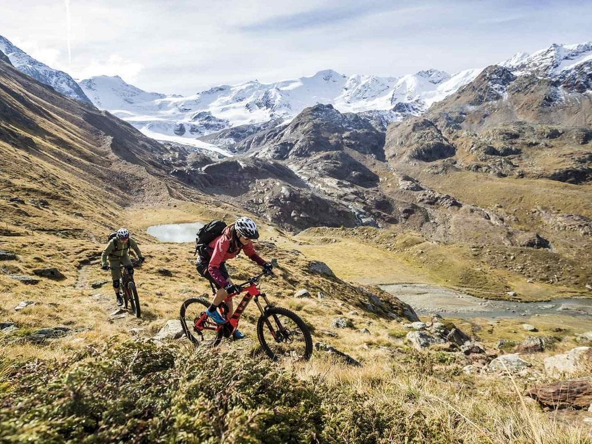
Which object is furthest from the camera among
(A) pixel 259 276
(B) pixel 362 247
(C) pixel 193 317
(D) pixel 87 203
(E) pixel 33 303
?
(B) pixel 362 247

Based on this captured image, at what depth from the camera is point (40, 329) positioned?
8.94 m

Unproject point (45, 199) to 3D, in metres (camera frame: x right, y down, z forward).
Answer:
(-39.60, -3.51, 45.67)

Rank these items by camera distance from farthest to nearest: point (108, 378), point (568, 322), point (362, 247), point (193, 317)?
point (362, 247)
point (568, 322)
point (193, 317)
point (108, 378)

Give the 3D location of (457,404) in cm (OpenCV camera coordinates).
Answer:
(242, 276, 458)

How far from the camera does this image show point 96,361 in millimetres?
3037

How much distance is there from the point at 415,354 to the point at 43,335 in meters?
12.1

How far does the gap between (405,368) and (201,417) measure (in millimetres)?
7843

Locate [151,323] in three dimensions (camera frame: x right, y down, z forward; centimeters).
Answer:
(-553, 391, 1119)

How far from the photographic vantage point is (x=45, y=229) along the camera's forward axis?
3234 cm

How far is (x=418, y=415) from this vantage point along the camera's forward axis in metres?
3.82

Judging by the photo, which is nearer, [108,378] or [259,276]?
[108,378]

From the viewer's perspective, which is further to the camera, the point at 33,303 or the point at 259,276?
the point at 33,303

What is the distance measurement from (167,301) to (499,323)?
4375cm

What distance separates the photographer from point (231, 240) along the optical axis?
724 cm

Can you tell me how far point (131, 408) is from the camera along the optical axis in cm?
269

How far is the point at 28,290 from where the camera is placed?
1424 centimetres

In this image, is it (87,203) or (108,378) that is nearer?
(108,378)

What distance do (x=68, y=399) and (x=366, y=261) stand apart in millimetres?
67750

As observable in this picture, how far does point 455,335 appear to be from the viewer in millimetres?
19755

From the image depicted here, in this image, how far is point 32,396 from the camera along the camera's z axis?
240 cm

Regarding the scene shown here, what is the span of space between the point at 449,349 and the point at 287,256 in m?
28.2

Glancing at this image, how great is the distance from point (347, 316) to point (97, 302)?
1411 cm
